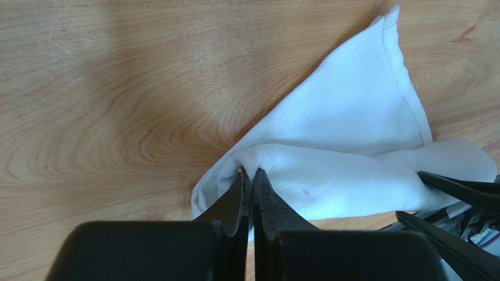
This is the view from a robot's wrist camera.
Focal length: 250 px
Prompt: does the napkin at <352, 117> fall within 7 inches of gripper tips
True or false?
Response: True.

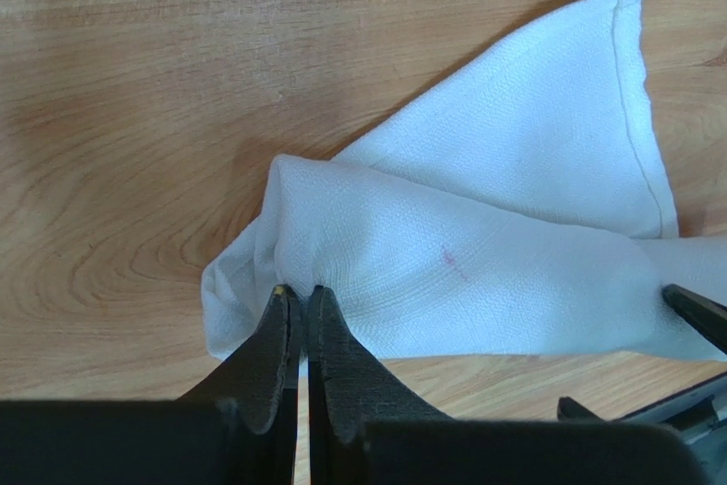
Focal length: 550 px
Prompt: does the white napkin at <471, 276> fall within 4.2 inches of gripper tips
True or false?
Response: True.

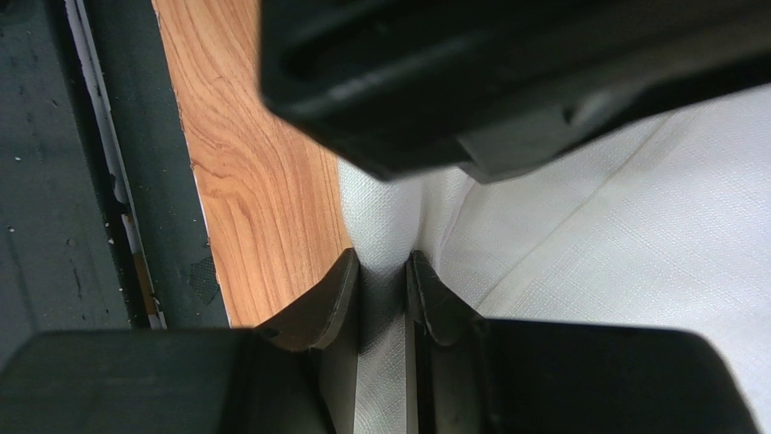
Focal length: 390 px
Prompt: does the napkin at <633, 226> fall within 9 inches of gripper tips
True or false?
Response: True.

